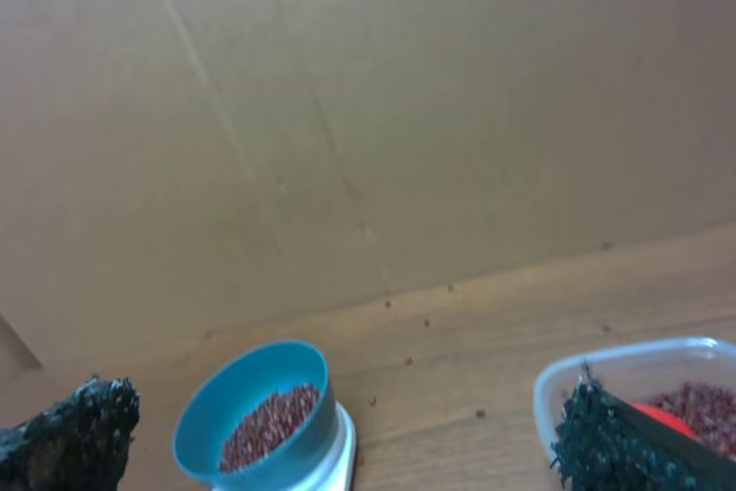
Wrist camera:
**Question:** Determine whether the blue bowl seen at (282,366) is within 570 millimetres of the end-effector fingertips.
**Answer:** Yes.

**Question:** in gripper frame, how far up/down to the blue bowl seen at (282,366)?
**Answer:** Down by 271 millimetres.

